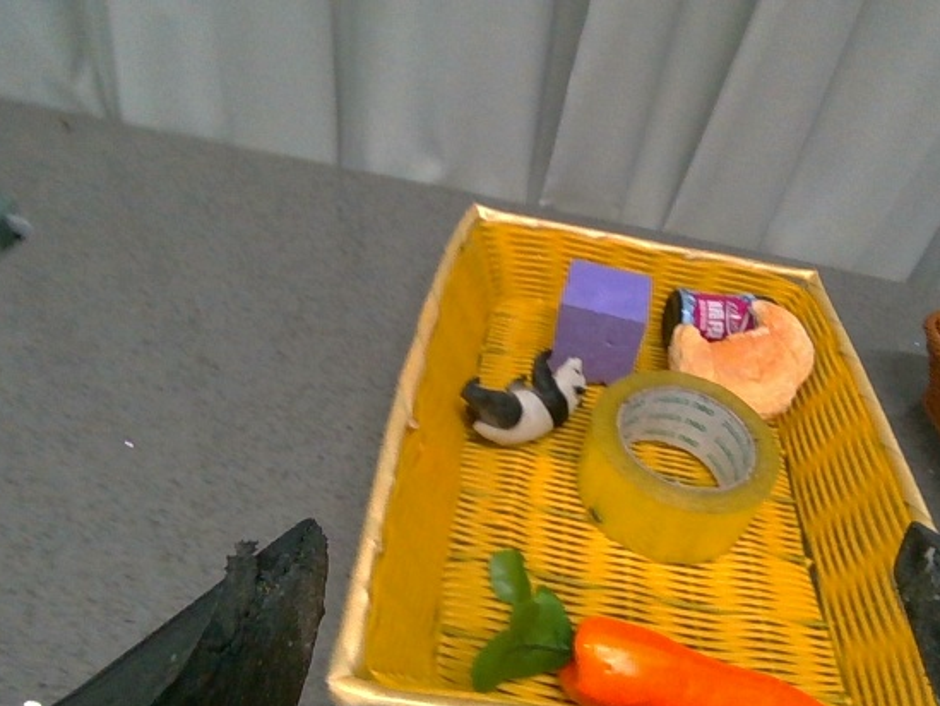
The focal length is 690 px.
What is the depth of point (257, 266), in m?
0.520
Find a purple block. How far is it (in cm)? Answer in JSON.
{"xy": [605, 300], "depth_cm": 44.7}
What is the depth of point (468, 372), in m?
0.454
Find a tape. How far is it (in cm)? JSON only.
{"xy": [670, 521], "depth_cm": 36.1}
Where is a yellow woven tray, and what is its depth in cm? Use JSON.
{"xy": [800, 607], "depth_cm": 38.4}
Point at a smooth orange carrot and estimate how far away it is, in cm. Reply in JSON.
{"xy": [629, 669], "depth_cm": 30.4}
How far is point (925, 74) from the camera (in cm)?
56.2
